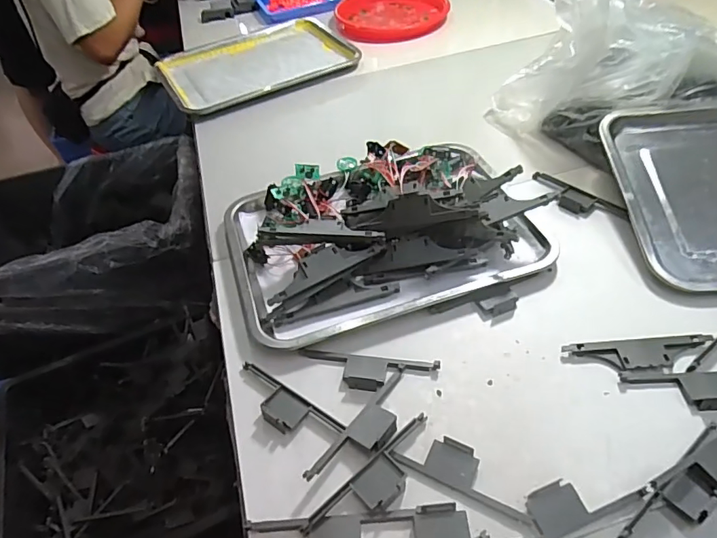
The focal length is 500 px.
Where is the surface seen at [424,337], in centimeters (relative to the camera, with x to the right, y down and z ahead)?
(6.8, 7.1, 50.9)

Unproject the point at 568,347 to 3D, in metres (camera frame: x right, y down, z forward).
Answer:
(0.202, 0.076, 0.479)

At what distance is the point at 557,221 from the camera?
2.014 ft

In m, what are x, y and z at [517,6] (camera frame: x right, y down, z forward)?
(0.357, -0.588, 1.118)

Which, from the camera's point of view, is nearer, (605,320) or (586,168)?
(605,320)

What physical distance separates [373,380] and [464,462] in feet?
0.357

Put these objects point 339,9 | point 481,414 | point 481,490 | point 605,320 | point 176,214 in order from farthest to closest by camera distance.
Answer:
point 339,9
point 176,214
point 605,320
point 481,414
point 481,490

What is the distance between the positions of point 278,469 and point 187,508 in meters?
0.421

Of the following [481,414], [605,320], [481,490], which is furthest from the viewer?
[605,320]

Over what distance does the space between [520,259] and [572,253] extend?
0.066 meters

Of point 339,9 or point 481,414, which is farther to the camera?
point 339,9

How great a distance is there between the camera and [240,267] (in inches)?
22.71

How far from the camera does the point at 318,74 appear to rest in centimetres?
92.4

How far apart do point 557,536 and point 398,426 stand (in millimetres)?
145

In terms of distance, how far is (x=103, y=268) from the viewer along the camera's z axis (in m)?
0.959

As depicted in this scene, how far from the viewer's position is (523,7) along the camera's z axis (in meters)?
1.111

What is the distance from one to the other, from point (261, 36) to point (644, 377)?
1004 mm

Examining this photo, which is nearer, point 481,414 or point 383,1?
point 481,414

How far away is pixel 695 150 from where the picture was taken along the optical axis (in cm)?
63.5

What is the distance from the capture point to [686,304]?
1.667ft

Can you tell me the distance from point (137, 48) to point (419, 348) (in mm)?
1250

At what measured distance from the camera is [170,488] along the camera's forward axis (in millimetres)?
779

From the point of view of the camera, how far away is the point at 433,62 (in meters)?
0.930
